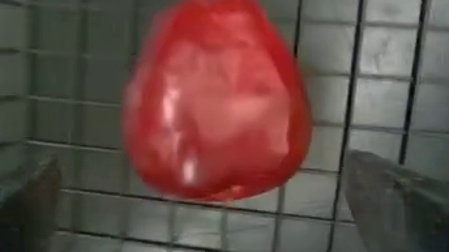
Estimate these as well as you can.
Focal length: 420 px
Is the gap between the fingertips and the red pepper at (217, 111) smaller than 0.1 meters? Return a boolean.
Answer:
true
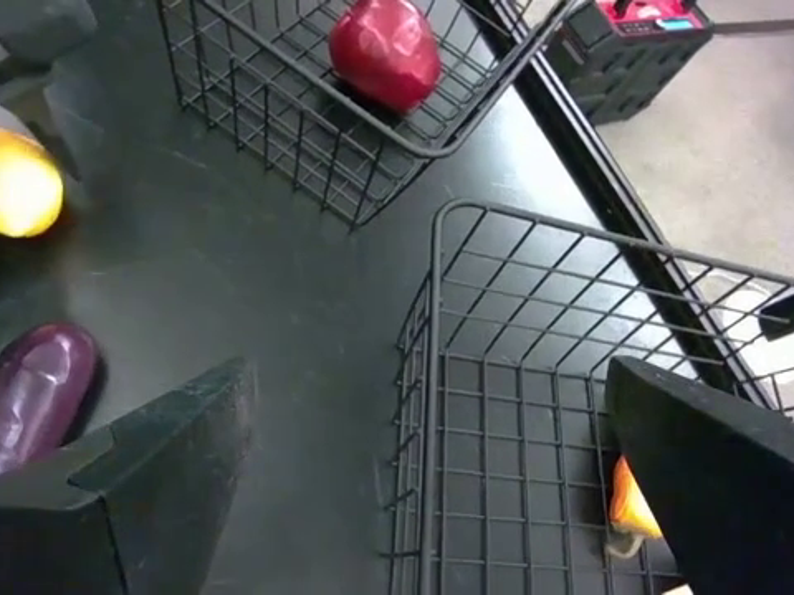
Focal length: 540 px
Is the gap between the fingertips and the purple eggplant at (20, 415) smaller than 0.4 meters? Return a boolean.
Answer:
true
